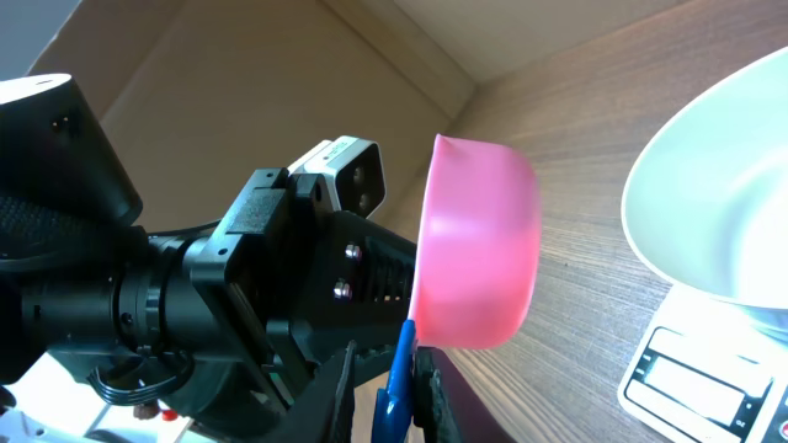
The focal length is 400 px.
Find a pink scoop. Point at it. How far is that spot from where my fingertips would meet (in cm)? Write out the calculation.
Where the fingertips would meet: pixel (389, 367), depth ≈ 9.5 cm
Pink scoop: pixel (477, 256), depth ≈ 11.1 cm
Forward = object depth - fingertip depth = 11.1 - 9.5 = 1.6 cm
Right of the fingertips ≈ 2.4 cm
Down from the fingertips ≈ -2.5 cm
Straight-line distance = sqrt(forward^2 + right^2 + down^2) = sqrt(1.6^2 + 2.4^2 + (-2.5)^2) = 3.8 cm
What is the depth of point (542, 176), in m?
0.53
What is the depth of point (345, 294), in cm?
15.0
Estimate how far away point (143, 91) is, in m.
0.78
